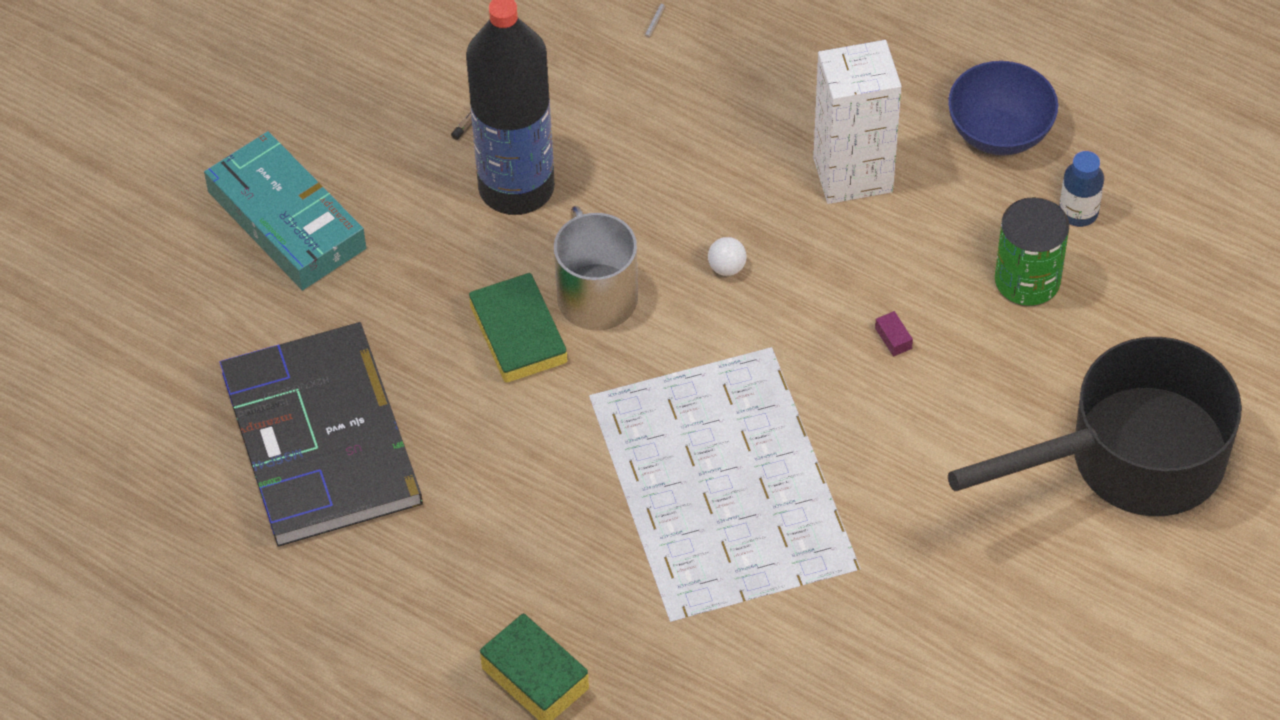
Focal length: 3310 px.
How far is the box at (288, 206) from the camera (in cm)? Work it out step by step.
True size ≈ 9.9 cm
Edge pixels: (254, 239), (316, 180)
Apparent size = sqrt((316 - 254)^2 + (239 - 180)^2) = 86 px
Distance from the camera = focal length * true size / apparent size = 3310 * 9.9 / 86 = 381.0 cm
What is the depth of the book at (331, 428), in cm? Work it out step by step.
True size ≈ 16.0 cm
Edge pixels: (249, 455), (391, 410)
Apparent size = sqrt((391 - 249)^2 + (455 - 410)^2) = 149 px
Distance from the camera = focal length * true size / apparent size = 3310 * 16.0 / 149 = 355.4 cm
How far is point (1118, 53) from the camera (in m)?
3.869
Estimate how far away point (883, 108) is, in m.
3.627
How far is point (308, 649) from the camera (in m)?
3.438
